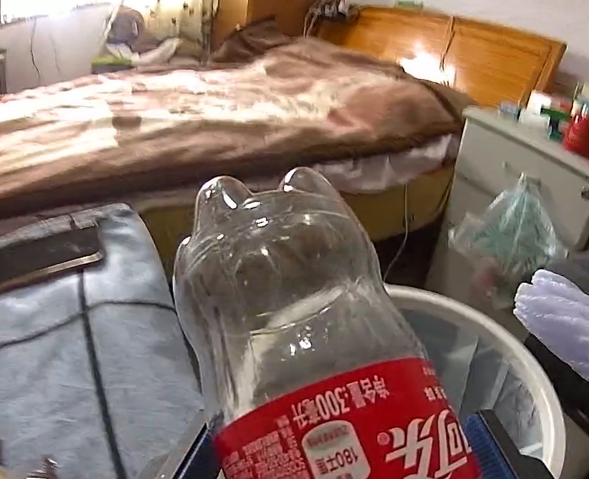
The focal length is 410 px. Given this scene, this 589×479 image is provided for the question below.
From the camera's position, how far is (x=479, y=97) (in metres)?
1.229

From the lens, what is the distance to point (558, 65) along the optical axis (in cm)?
96.2

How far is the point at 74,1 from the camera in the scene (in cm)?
206.5

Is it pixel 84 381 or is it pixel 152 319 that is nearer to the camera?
pixel 84 381

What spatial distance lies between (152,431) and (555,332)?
0.230 metres

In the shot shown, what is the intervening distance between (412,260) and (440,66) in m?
0.792

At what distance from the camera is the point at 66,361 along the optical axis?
261 millimetres

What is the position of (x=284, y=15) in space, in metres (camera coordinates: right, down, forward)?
(-0.085, -1.205, 1.989)

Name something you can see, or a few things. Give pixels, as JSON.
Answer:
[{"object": "clear plastic cola bottle", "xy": [323, 396]}]

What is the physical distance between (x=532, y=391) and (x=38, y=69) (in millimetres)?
2969

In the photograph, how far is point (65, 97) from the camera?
137.9 centimetres

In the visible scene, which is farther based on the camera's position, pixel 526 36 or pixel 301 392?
pixel 526 36

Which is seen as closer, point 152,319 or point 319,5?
point 152,319

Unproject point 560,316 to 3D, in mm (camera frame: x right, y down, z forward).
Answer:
(126, 33, 165)

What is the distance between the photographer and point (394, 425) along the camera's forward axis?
0.272ft

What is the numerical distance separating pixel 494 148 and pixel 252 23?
1613 millimetres

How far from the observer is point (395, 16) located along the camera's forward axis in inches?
61.87

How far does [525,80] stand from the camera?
1.057m
